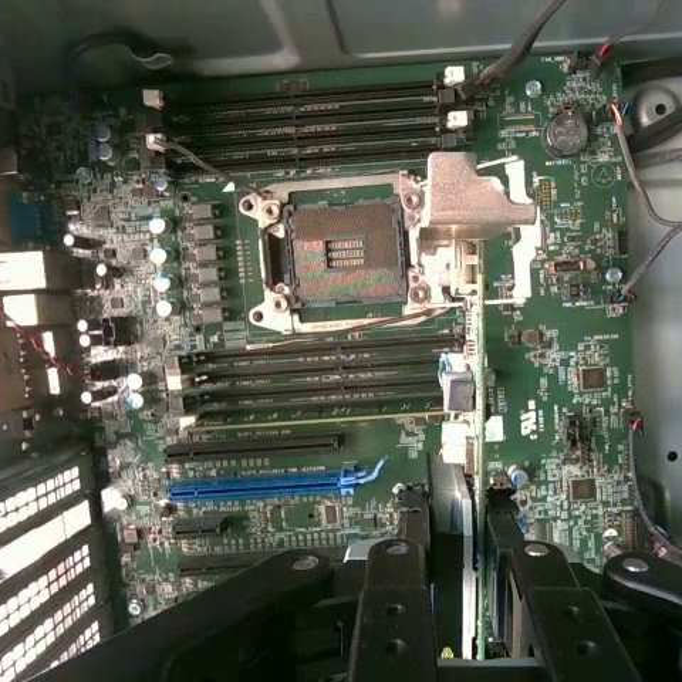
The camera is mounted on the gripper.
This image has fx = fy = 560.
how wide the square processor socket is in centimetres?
5.8 centimeters

